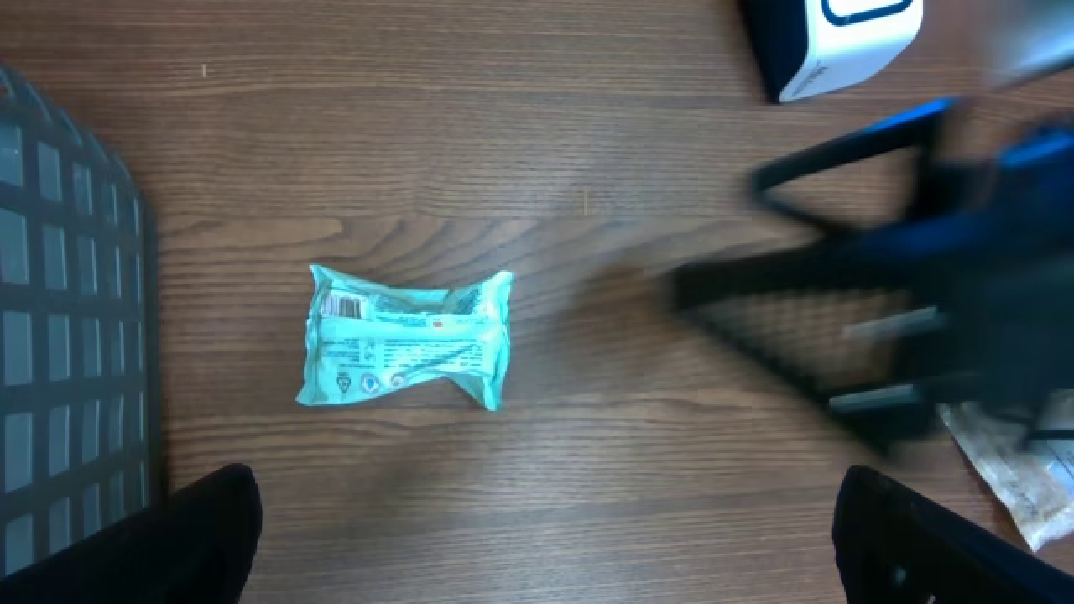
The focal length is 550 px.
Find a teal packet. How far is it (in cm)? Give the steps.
Pixel: (393, 338)
Edge pixels: (306, 335), (509, 342)
Span in pixels = sqrt((509 - 306)^2 + (342 - 335)^2) = 203 px
True span: about 12.3 cm
Depth = focal length * true span / span in pixels = 550 * 12.3 / 203 = 33.3 cm
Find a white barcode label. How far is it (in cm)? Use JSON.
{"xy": [341, 304], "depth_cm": 32.1}
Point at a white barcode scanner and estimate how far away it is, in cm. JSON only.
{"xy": [826, 41], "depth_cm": 34.7}
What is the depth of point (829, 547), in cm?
8.8
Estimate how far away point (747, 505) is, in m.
0.378
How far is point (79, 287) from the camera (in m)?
0.233
